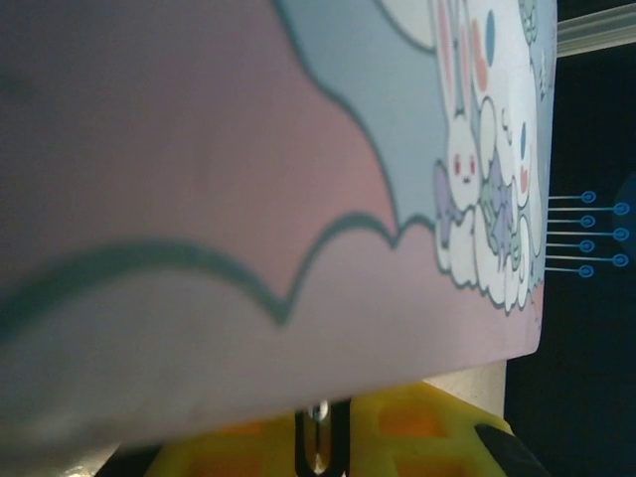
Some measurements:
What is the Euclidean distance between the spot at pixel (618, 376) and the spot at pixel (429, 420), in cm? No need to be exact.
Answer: 62 centimeters
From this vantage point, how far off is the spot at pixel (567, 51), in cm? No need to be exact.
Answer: 61 centimeters
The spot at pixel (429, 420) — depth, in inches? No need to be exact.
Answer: 3 inches
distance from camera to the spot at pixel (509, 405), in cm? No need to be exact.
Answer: 59 centimeters
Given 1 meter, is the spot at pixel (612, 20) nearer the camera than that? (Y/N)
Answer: Y
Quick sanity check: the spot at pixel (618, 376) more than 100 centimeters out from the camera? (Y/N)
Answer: N
